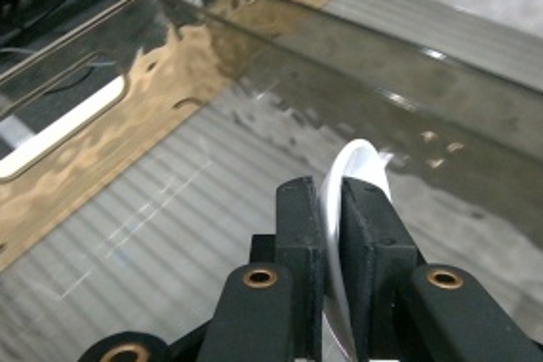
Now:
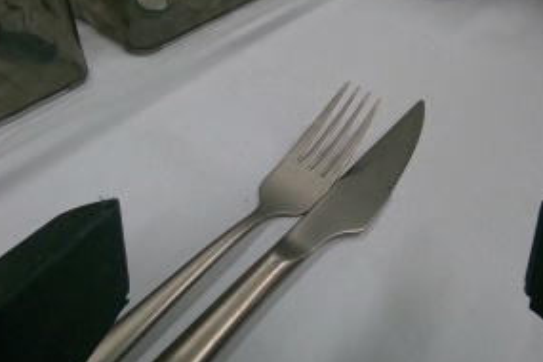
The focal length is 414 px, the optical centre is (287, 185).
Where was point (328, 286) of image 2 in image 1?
out of view
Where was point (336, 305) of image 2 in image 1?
out of view
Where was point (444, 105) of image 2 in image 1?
out of view
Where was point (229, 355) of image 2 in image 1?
out of view
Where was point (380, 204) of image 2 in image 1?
out of view
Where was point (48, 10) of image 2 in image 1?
out of view
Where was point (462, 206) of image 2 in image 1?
out of view
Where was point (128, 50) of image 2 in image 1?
out of view
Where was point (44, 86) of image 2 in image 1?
out of view
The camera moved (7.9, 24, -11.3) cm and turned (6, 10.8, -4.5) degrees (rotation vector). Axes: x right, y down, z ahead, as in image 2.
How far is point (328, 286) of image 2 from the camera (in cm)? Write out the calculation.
Same point in image 1: out of view, so can't triangulate
Estimated depth ≈ 14.0 cm
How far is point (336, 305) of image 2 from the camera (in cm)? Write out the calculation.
Same point in image 1: out of view, so can't triangulate
Estimated depth ≈ 13.6 cm
